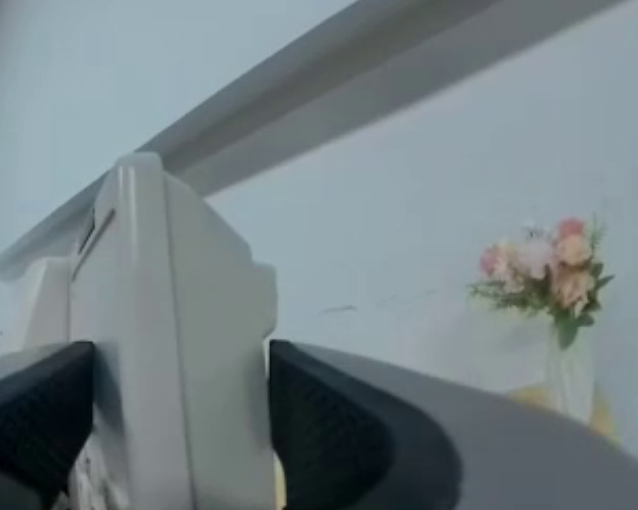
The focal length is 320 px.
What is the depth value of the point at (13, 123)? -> 910mm
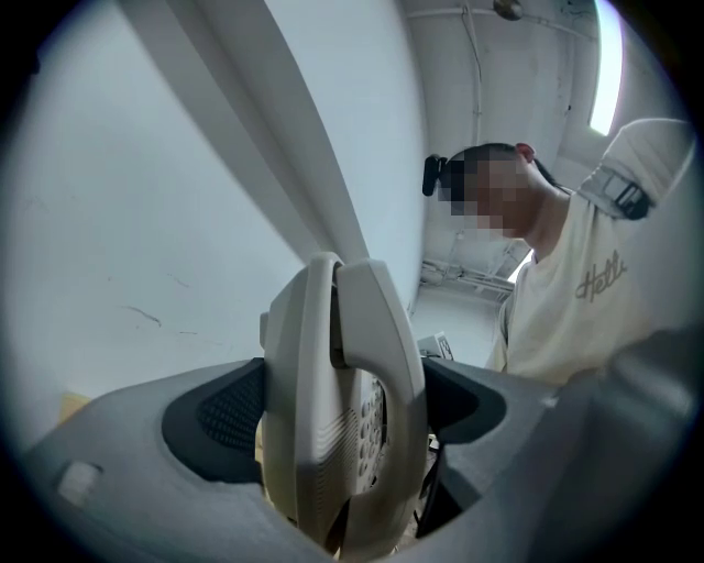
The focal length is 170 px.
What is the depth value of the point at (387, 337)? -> 66mm
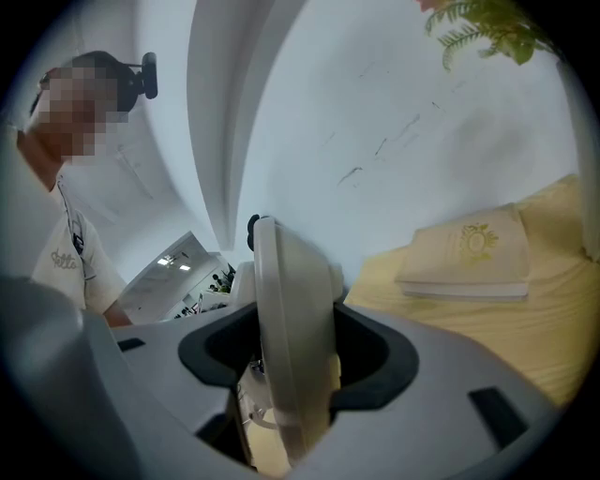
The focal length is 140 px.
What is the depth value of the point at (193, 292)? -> 5939mm
